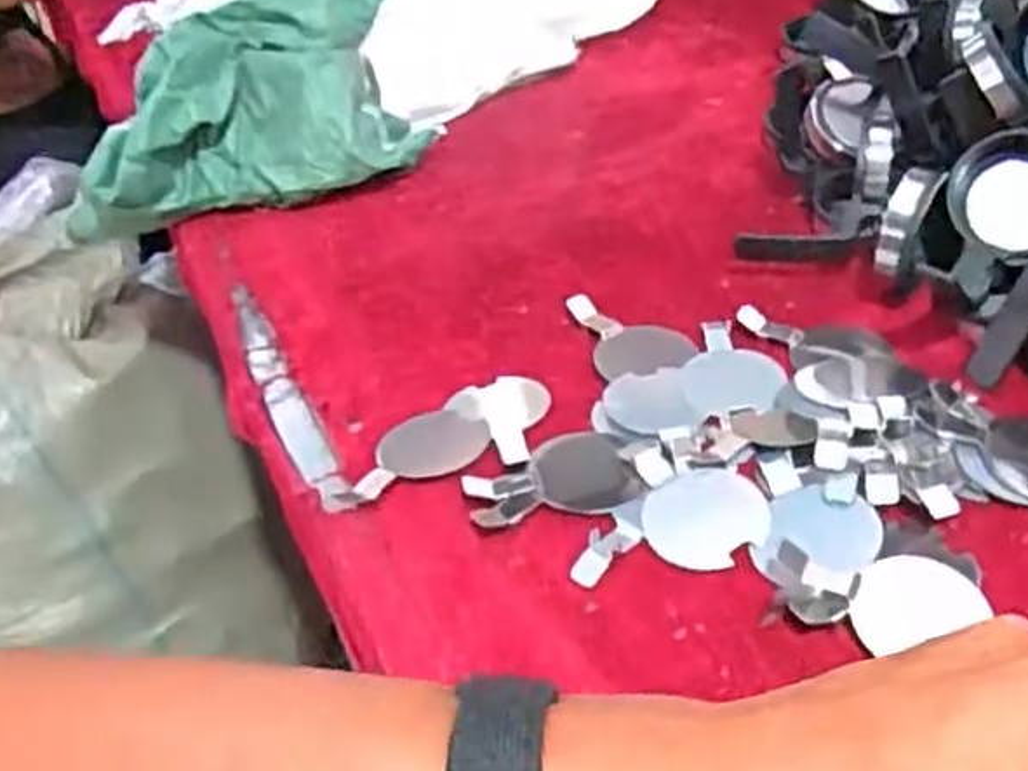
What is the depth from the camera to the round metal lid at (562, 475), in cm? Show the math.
Opposite edges: (464, 494), (633, 466)
True span across the line of sight ≈ 8.2 cm
Span in the image = √((633 − 464)² + (494 − 466)²) = 171 px
Focal length ≈ 1080 px
Distance from the camera = focal length × true span ÷ span in the image = 1080 × 8.2 ÷ 171 = 51.8 cm
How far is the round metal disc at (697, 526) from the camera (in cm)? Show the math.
Opposite edges: (640, 519), (771, 519)
True span across the line of sight ≈ 5.9 cm
Span in the image = 771 − 640 = 131 px
Distance from the camera = focal length × true span ÷ span in the image = 1080 × 5.9 ÷ 131 = 48.6 cm
